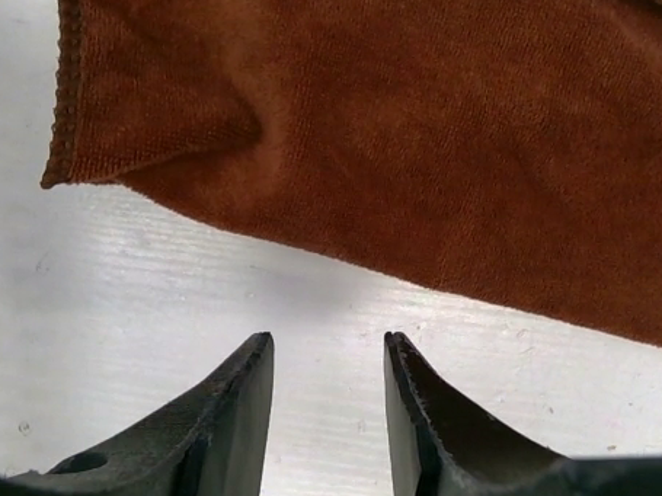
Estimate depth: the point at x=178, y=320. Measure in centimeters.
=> 19.2 centimeters
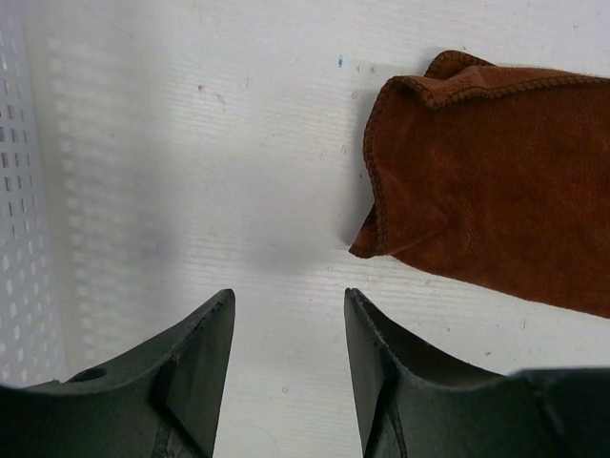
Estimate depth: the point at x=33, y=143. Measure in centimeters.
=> 20.0 centimeters
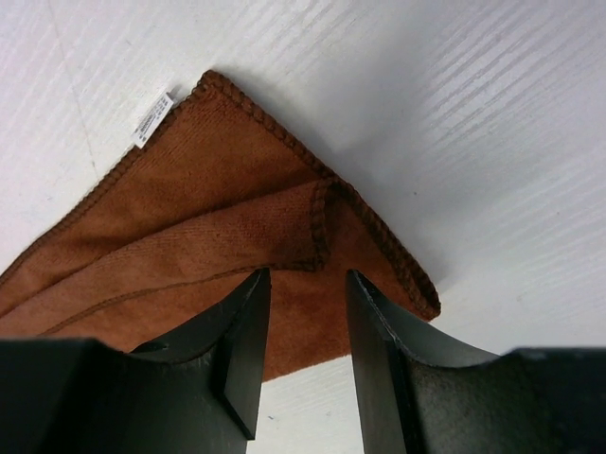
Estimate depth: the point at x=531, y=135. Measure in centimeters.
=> 12.3 centimeters
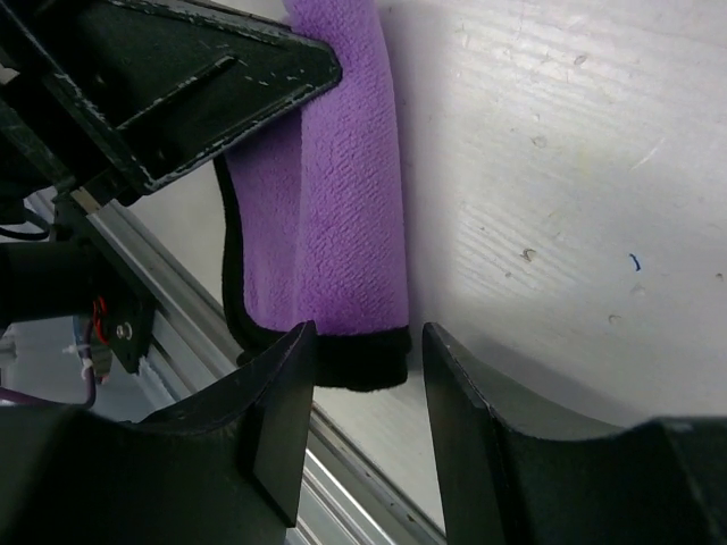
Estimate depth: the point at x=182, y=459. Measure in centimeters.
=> 4.8 centimeters
